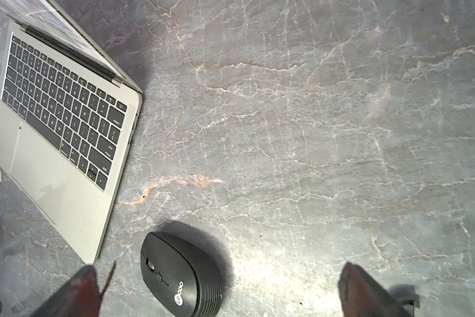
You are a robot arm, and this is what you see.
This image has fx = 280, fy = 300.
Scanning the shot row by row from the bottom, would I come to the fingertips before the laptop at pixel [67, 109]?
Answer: Yes.
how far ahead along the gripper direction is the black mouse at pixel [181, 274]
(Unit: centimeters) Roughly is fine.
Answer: Something like 11 cm.
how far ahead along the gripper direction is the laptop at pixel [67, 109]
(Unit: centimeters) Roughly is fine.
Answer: Something like 27 cm.
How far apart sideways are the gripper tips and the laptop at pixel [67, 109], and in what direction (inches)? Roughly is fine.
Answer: Close to 8 in left.
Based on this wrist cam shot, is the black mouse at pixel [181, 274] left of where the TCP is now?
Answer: yes
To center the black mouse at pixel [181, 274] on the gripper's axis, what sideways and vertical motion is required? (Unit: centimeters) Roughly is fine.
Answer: Go 3 cm left and 14 cm down.
